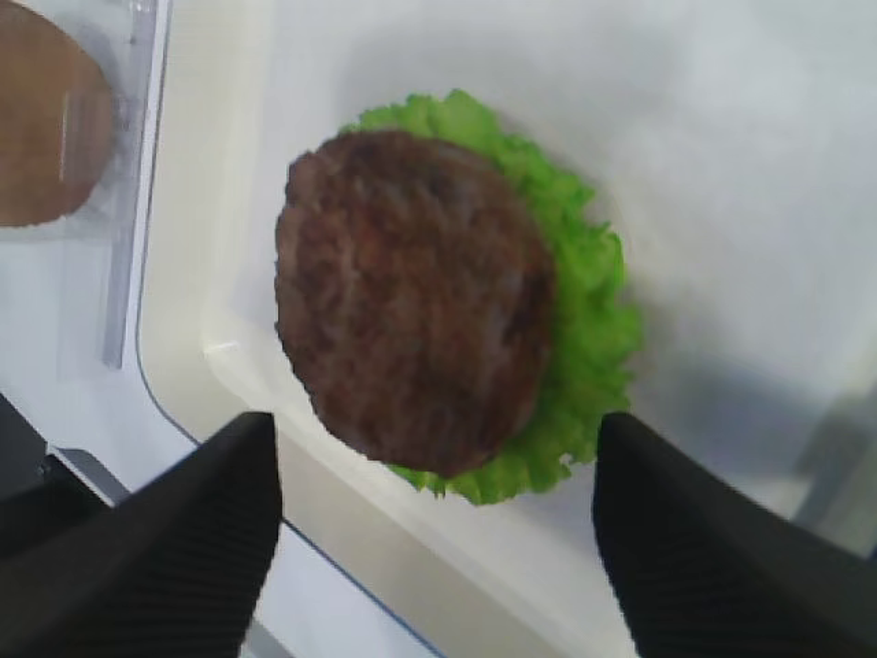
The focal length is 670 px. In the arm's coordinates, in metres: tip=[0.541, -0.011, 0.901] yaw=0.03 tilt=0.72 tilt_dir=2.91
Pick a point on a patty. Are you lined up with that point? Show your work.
Patty: pixel (415, 284)
Where the gripper would land if lowered vertically: (584, 377)
Offset right in the image ≈ -0.035 m
Offset up in the image ≈ 0.022 m
Image right, in the arm's axes = (cos(yaw), sin(yaw)) = (cos(0.03), sin(0.03)) = (1.000, 0.030)
Image up, in the arm's axes = (-sin(yaw), cos(yaw)) = (-0.030, 1.000)
Move = offset right × image right + offset up × image up = -0.035 × (1.000, 0.030) + 0.022 × (-0.030, 1.000) = (-0.036, 0.021) m
Target = tip + move = (0.541, -0.011) + (-0.036, 0.021) = (0.505, 0.010) m
Length of the move = √((-0.036)² + 0.021²) = 0.042 m
Lined up (within 0.02 m)? 0.042 ≥ 0.02, so no
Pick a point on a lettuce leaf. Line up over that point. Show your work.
Lettuce leaf: pixel (598, 329)
Where the gripper would land if lowered vertically: (584, 377)
Offset right in the image ≈ 0.003 m
Offset up in the image ≈ 0.013 m
Image right, in the arm's axes = (cos(yaw), sin(yaw)) = (cos(0.03), sin(0.03)) = (1.000, 0.030)
Image up, in the arm's axes = (-sin(yaw), cos(yaw)) = (-0.030, 1.000)
Move = offset right × image right + offset up × image up = 0.003 × (1.000, 0.030) + 0.013 × (-0.030, 1.000) = (0.003, 0.013) m
Target = tip + move = (0.541, -0.011) + (0.003, 0.013) = (0.544, 0.002) m
Length of the move = √(0.003² + 0.013²) = 0.013 m
Lined up before moving (within 0.02 m)? 0.013 < 0.02, so yes
